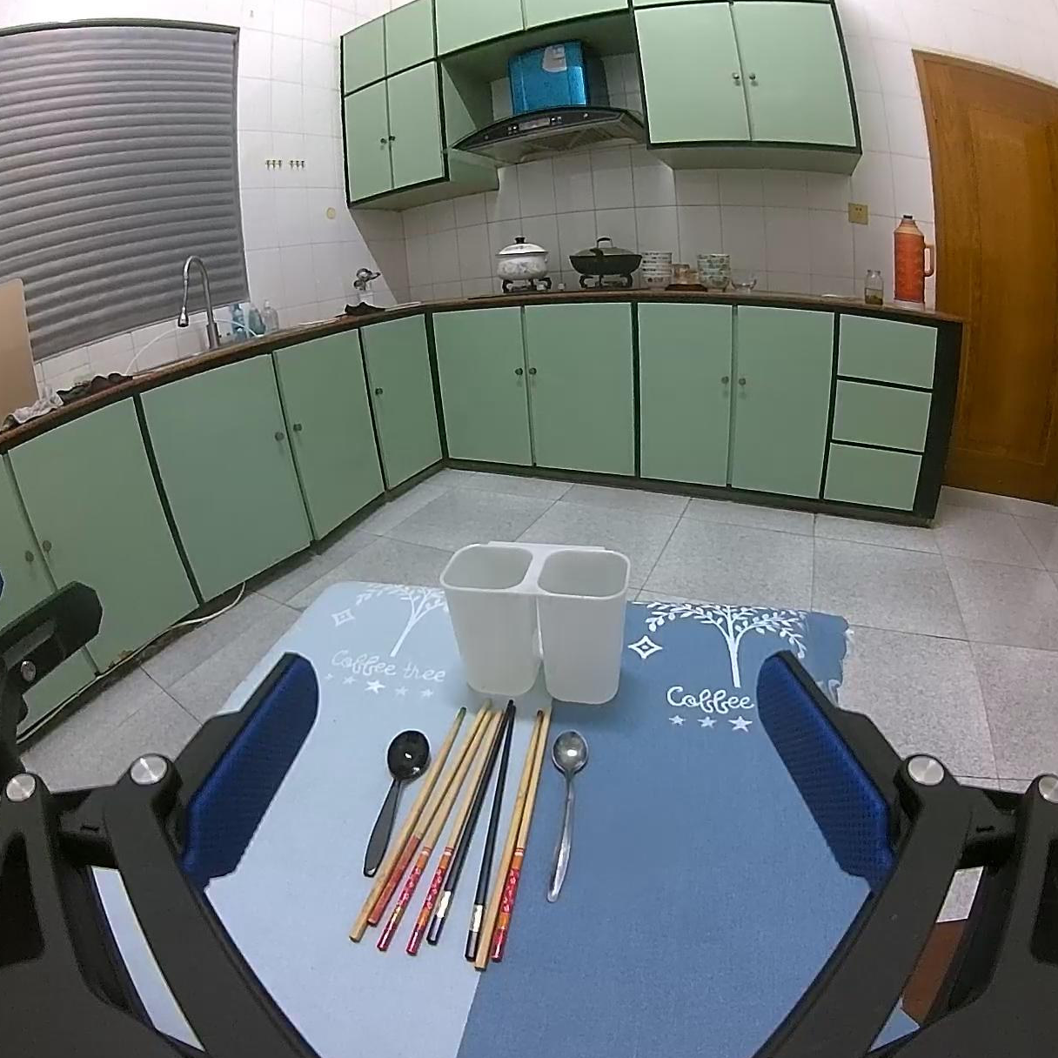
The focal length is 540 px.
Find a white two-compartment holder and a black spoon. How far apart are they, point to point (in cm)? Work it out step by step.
White two-compartment holder: pixel (529, 607), depth ~ 41.7 cm
Black spoon: pixel (408, 753), depth ~ 39.5 cm
Offset in the image plane ~ 15.7 cm
Depth offset = 41.7 - 39.5 = 2.2 cm
Straight-line distance = sqrt(offset in the image plane**2 + depth offset**2) = sqrt(15.7**2 + 2.2**2) = 15.9 cm
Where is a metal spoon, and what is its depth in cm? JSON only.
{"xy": [568, 753], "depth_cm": 39.5}
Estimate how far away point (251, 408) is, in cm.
147.8
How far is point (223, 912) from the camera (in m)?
0.248
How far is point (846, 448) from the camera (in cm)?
166.2
